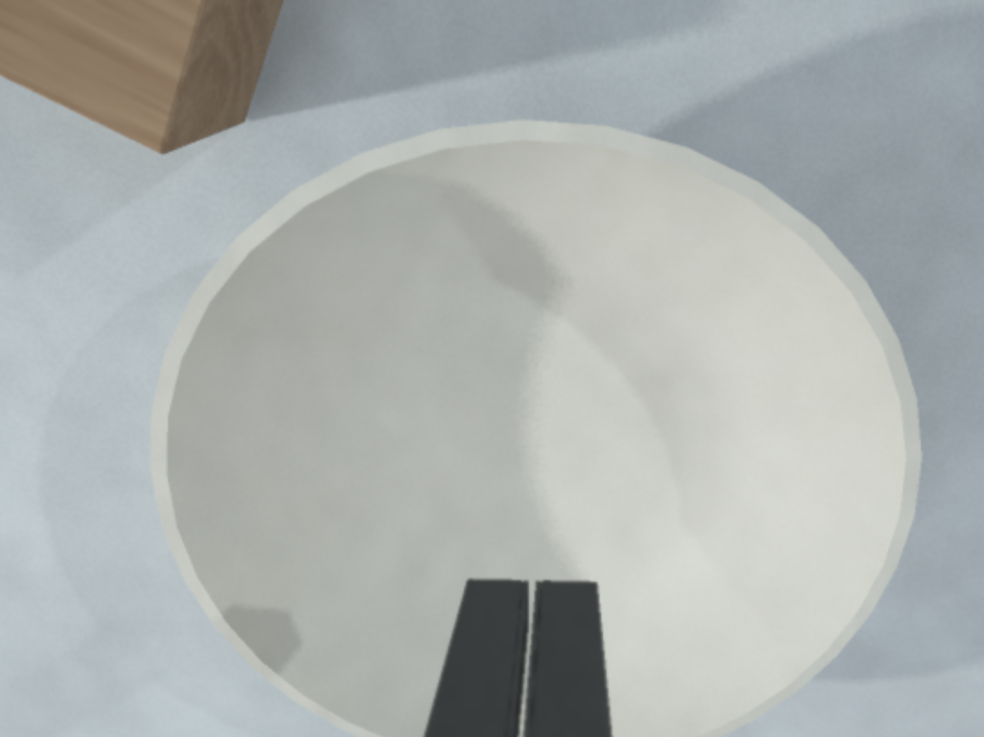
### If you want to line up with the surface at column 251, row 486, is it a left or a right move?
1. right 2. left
2. left

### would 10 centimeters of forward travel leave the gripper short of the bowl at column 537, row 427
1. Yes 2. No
2. No

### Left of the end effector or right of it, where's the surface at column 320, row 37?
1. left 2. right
1. left

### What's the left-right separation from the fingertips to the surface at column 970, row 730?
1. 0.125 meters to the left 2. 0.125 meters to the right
2. 0.125 meters to the right

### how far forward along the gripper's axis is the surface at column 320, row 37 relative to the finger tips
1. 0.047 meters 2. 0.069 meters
2. 0.069 meters

